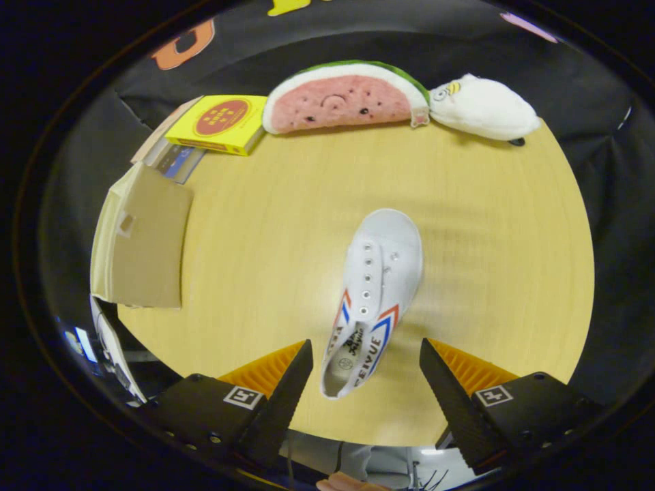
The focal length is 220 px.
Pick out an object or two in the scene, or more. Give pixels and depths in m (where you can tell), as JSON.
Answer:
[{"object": "watermelon-slice plush", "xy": [344, 99], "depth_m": 0.260}, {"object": "white canvas shoe", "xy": [375, 293], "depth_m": 0.195}, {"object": "yellow book", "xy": [220, 123], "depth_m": 0.367}, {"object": "wooden table", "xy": [487, 225], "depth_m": 0.226}, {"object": "storage box", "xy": [143, 245]}, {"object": "white plush toy", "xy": [484, 108], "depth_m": 0.192}]

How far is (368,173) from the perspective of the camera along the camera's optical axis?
299 mm

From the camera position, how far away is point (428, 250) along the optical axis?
238 millimetres

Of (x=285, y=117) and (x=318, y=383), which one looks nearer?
(x=318, y=383)

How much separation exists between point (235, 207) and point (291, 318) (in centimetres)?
22.7

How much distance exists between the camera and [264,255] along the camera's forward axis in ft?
0.988

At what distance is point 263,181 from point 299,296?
0.225 meters

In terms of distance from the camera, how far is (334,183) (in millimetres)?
308

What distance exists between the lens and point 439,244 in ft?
0.776

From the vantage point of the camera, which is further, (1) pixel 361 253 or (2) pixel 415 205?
(2) pixel 415 205

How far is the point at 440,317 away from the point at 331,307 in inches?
5.03

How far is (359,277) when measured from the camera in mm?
205

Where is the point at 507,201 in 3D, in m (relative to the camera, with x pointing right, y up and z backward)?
(0.248, 0.076, -0.228)

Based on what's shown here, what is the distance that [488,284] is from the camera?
20.2 centimetres

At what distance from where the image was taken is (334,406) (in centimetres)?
21.0

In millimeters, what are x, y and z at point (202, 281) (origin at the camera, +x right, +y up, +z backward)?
(-217, -65, -324)

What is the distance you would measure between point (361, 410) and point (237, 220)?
0.363 metres

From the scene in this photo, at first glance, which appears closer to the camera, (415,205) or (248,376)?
(248,376)
